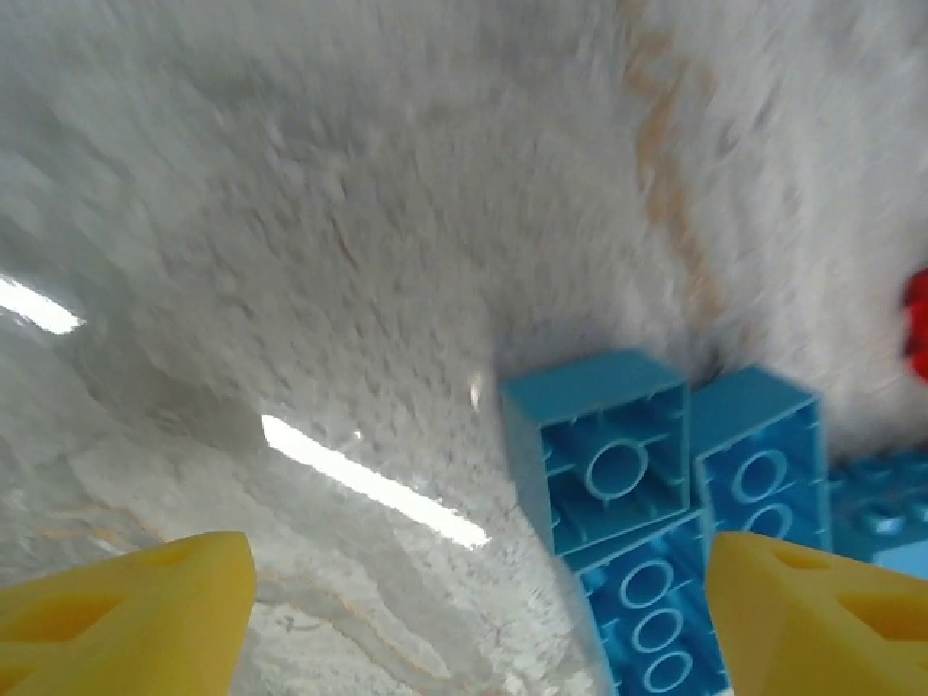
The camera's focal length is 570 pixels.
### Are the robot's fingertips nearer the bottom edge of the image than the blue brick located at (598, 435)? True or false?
True

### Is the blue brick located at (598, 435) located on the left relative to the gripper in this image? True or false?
False

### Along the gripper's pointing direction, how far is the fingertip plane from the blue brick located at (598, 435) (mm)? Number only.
22

